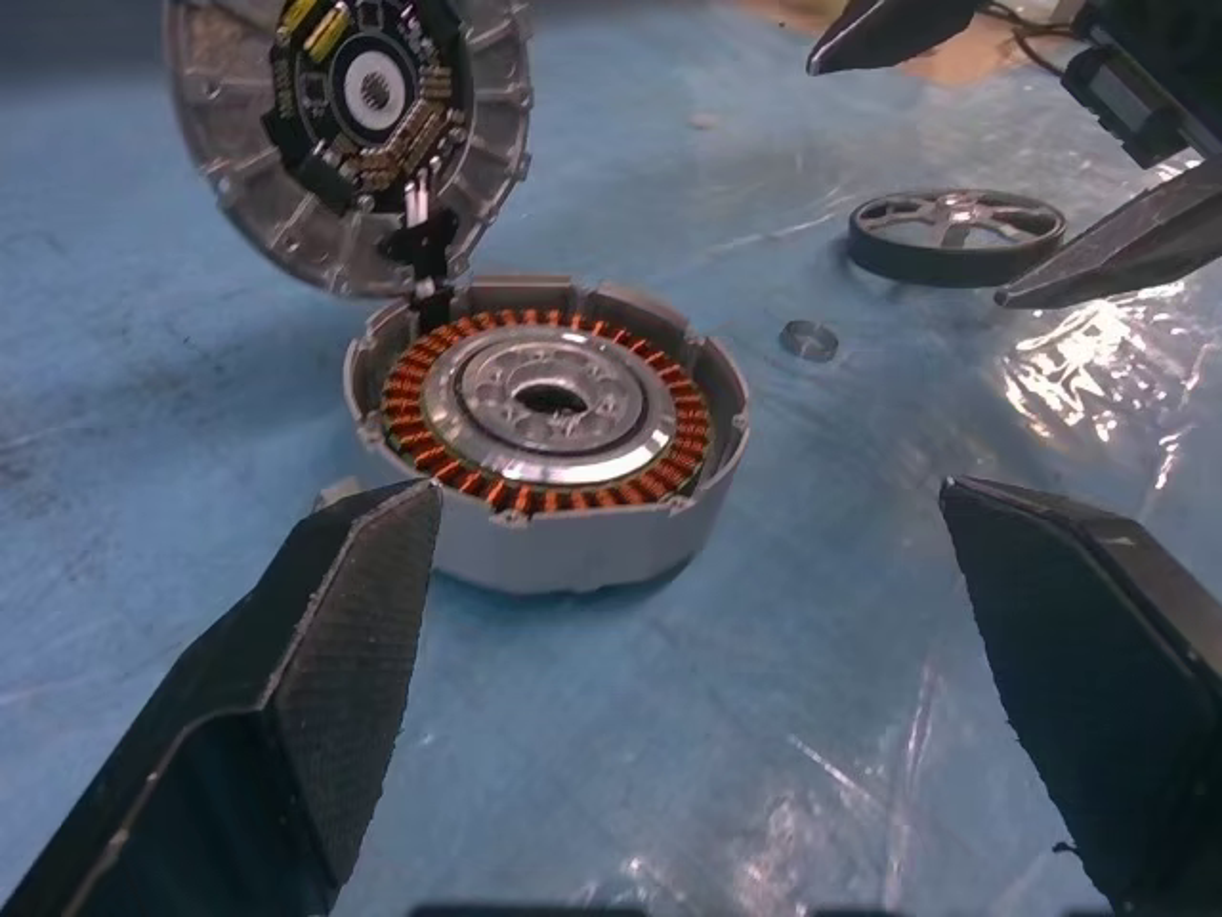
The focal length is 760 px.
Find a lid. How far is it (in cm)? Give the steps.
Pixel: (354, 128)
Opposite edges: (189, 148), (524, 148)
Apparent size = 524 - 189 = 335 px
Physical size ≈ 7.8 cm
Depth = focal length × physical size / apparent size = 760 × 7.8 / 335 = 17.7 cm
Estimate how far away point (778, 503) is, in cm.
20.3
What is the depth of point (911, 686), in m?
0.169
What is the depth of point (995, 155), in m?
0.462
